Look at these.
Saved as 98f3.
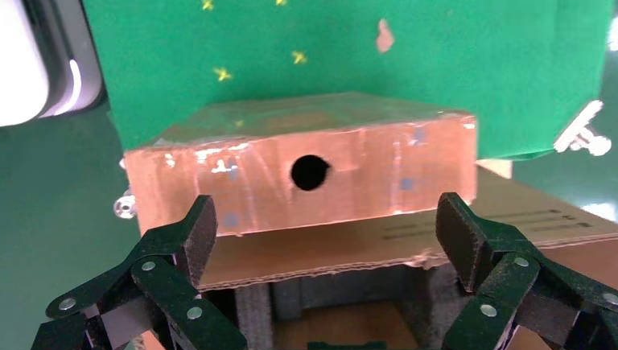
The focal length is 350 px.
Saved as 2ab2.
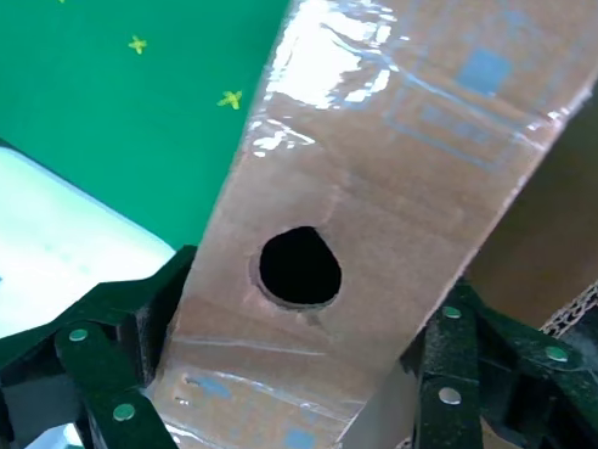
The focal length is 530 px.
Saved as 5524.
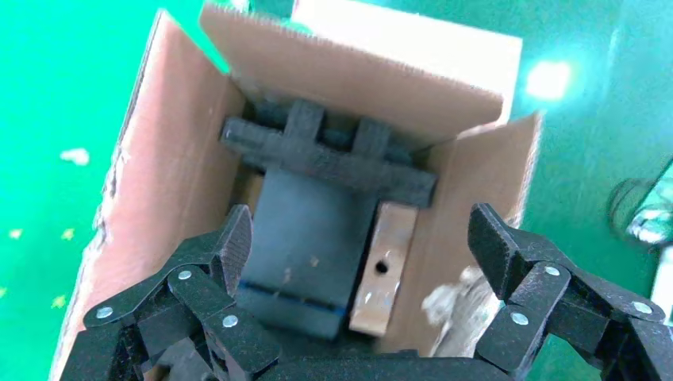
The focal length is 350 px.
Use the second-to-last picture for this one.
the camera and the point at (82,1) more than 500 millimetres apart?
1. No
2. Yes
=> 1. No
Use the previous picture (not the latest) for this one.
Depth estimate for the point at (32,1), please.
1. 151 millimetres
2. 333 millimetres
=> 2. 333 millimetres
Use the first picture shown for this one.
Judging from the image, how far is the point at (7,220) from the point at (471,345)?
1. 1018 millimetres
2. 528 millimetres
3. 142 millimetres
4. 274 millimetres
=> 2. 528 millimetres
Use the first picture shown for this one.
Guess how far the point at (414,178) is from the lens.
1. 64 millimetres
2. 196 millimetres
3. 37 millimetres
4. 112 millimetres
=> 2. 196 millimetres
